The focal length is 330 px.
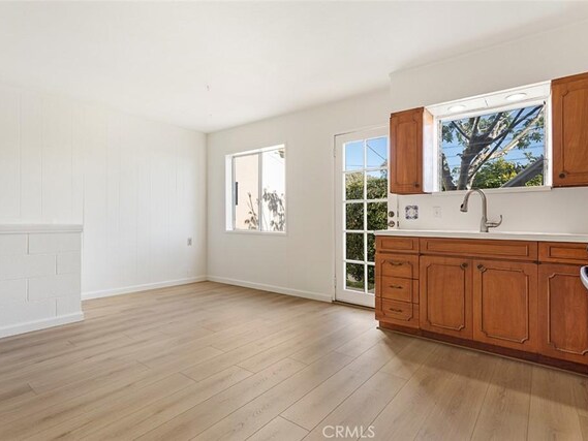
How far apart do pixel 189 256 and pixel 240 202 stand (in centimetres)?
123

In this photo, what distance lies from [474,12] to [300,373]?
111 inches

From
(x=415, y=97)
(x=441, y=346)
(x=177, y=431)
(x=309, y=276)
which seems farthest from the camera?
(x=309, y=276)

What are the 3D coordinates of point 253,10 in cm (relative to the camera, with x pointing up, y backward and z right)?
(149, -233, -29)

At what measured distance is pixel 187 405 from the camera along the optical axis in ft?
5.92

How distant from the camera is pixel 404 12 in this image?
7.75 feet

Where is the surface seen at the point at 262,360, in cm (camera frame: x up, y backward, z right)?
(-102, -238, -22)

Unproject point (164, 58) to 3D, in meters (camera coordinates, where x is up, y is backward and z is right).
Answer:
(1.50, -3.04, -1.19)

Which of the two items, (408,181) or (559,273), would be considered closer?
(559,273)

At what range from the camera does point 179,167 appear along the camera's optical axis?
210 inches

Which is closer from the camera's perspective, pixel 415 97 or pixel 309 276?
pixel 415 97

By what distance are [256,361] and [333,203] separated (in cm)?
227

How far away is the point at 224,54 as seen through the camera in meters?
2.94

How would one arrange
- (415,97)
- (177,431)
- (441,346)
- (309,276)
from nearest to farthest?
(177,431) < (441,346) < (415,97) < (309,276)

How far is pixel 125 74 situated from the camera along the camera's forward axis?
11.1 ft

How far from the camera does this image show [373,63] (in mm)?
3120

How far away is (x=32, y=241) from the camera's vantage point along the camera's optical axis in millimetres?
3095

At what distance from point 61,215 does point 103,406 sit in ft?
10.2

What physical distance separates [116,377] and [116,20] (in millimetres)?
2541

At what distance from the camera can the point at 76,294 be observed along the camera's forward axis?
132 inches

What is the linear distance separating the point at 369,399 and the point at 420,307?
1142mm

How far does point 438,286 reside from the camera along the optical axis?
8.77 feet

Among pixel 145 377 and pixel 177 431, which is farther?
pixel 145 377
